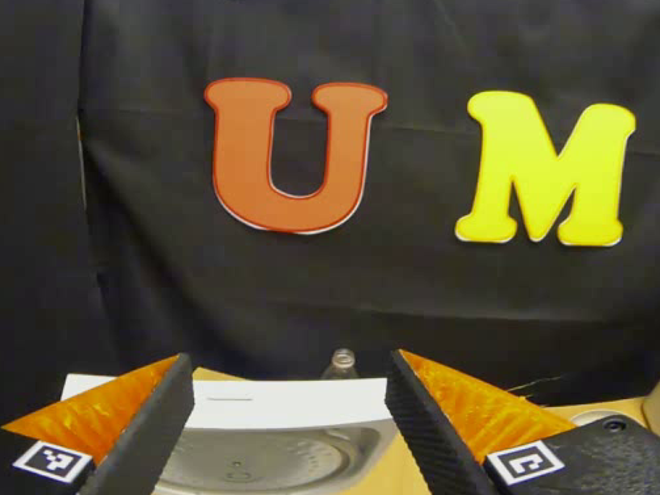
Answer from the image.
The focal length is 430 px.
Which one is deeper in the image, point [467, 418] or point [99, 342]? point [99, 342]
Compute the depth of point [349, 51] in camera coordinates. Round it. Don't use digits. sixty-eight centimetres
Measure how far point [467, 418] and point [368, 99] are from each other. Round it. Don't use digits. sixty-nine centimetres
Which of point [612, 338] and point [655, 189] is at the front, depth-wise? point [655, 189]
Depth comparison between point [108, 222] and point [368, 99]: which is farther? point [108, 222]
